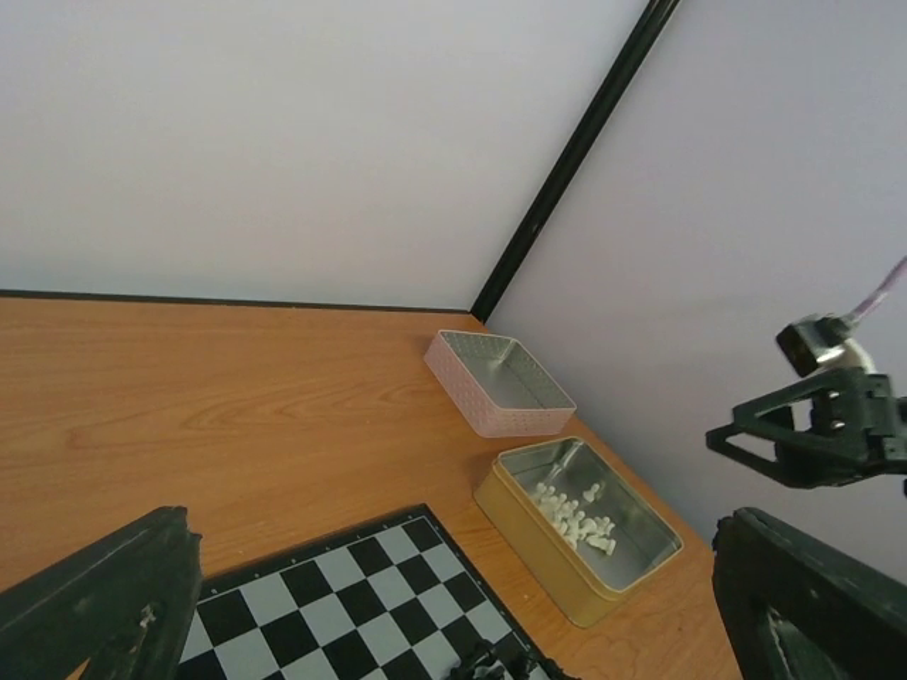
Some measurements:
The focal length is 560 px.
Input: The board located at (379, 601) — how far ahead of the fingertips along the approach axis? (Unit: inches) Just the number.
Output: 9.2
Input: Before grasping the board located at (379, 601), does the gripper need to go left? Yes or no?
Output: Yes.
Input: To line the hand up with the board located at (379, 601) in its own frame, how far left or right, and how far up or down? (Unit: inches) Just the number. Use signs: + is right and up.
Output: [-2.3, -11.5]
